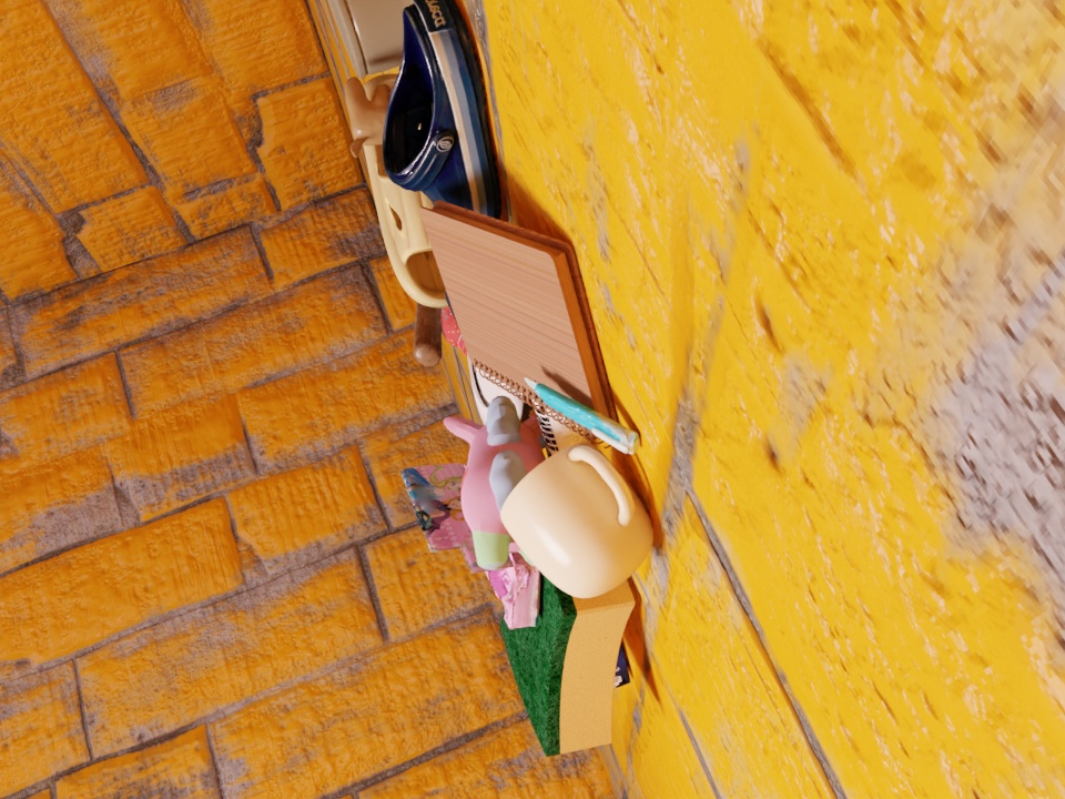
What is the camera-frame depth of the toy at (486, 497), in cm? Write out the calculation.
Edges: (459, 416), (492, 570)
True size parallel to the image plane ≈ 15.0 cm
Size in the image = √((492 - 459)² + (570 - 416)²) = 157 px
Focal length ≈ 1020 px
Distance = focal length × true size / size in the image = 1020 × 15.0 / 157 = 97.5 cm
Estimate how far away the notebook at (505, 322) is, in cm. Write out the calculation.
Edges: (423, 209), (612, 411)
True size parallel to the image plane ≈ 22.4 cm
Size in the image = √((612 - 423)² + (411 - 209)²) = 277 px
Distance = focal length × true size / size in the image = 1020 × 22.4 / 277 = 82.5 cm
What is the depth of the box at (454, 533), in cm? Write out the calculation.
Edges: (419, 466), (530, 626)
True size parallel to the image plane ≈ 21.1 cm
Size in the image = √((530 - 419)² + (626 - 466)²) = 195 px
Distance = focal length × true size / size in the image = 1020 × 21.1 / 195 = 110.4 cm
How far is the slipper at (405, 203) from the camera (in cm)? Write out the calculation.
Edges: (368, 75), (421, 305)
True size parallel to the image plane ≈ 24.6 cm
Size in the image = √((421 - 368)² + (305 - 75)²) = 236 px
Distance = focal length × true size / size in the image = 1020 × 24.6 / 236 = 106.3 cm
